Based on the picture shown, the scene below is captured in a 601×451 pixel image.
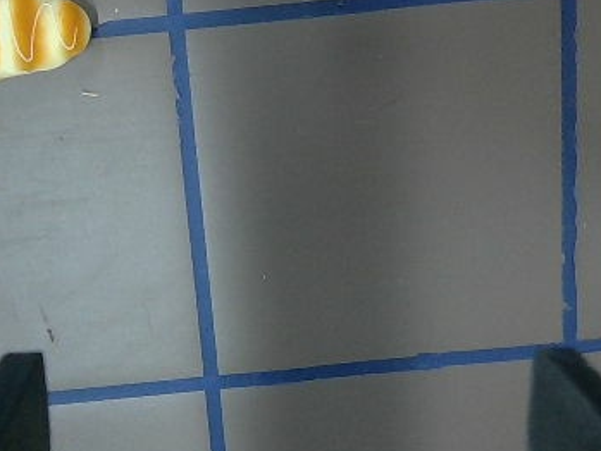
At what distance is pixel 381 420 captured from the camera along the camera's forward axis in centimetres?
54.7

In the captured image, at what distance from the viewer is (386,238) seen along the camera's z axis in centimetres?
51.3

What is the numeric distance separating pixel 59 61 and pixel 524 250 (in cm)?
30.8

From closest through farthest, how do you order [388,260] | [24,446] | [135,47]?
[24,446], [135,47], [388,260]

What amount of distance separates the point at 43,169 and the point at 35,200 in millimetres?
20

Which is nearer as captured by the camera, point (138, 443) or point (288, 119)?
point (288, 119)

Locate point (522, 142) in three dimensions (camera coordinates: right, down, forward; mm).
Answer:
(135, -52, 504)

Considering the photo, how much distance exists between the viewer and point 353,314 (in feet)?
1.721

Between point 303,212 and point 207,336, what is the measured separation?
0.102 m

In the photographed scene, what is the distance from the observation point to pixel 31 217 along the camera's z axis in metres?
0.487

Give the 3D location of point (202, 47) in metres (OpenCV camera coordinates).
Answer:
(-0.058, -0.106, 0.469)

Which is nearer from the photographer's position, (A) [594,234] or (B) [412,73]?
(B) [412,73]

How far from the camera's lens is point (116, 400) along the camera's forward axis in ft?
1.725

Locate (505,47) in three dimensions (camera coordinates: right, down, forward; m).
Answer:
(0.122, -0.107, 0.487)

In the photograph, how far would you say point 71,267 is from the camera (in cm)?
49.9

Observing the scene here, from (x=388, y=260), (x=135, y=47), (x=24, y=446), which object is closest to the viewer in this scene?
(x=24, y=446)

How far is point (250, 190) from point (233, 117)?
0.046 meters

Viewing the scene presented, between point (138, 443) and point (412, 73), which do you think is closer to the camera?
point (412, 73)

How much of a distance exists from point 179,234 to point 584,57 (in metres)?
0.267

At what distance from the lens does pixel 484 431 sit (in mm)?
555

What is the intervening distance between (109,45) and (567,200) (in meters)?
0.297

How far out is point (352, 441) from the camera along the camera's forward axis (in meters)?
0.549

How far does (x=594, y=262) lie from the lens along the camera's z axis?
530mm
